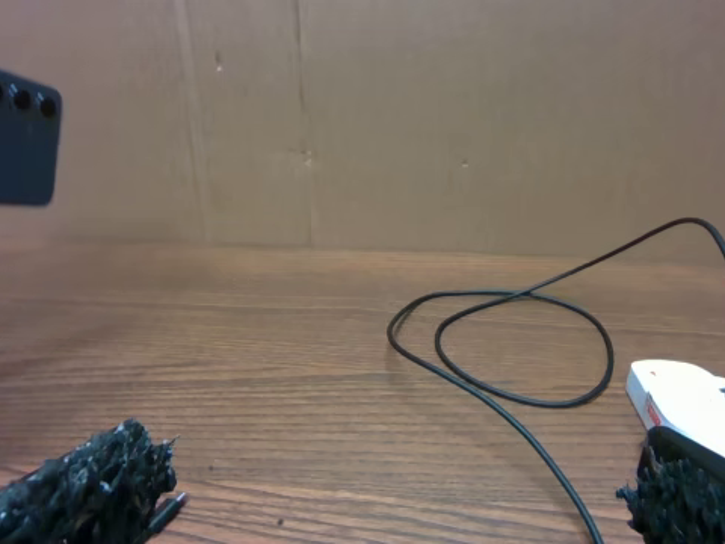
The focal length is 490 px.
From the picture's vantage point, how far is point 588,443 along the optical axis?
32.8cm

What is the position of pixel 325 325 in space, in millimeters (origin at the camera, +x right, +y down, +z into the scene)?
(-35, 52, 482)

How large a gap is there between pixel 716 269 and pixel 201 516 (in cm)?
60.5

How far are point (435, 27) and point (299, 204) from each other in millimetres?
263

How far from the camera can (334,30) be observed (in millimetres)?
539

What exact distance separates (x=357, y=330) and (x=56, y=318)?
11.98 inches

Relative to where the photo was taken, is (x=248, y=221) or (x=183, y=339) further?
(x=248, y=221)

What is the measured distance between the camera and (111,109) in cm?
62.0

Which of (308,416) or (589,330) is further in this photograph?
(589,330)

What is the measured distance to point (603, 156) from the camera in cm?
54.2

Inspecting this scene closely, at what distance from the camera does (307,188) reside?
2.043 feet

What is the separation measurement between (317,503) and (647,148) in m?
0.51

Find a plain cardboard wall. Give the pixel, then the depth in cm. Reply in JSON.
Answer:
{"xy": [529, 121], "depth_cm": 54.2}

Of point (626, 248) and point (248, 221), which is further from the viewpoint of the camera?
point (248, 221)

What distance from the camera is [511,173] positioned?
0.57 meters

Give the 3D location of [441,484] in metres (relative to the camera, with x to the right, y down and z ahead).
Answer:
(0.051, 0.134, 0.307)

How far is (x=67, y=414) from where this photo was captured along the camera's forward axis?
38.4 cm

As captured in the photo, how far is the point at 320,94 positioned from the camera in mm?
570
